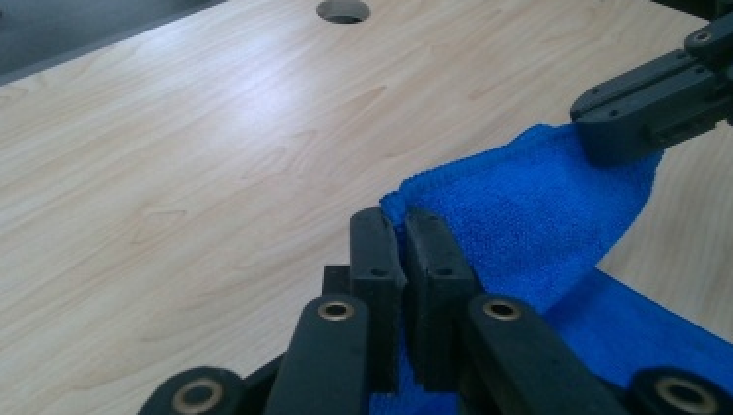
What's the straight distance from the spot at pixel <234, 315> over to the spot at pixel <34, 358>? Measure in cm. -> 8.6 cm.
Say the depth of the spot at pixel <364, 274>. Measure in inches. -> 3.1 in.
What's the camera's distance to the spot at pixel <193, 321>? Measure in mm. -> 193 mm.
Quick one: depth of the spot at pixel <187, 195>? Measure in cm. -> 24.1 cm.
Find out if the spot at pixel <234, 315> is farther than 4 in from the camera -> Yes.
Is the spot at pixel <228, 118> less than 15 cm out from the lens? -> No.
